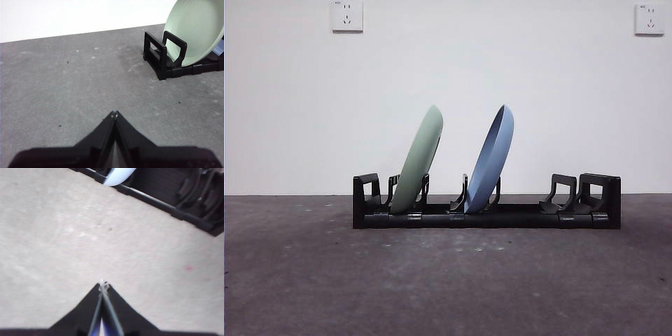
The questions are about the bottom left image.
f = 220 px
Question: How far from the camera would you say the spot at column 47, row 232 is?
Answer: approximately 41.4 centimetres

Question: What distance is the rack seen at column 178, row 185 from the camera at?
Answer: approximately 43.1 centimetres

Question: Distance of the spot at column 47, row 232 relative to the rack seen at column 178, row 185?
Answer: approximately 27.3 centimetres

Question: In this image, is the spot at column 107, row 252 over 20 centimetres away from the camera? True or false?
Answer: true

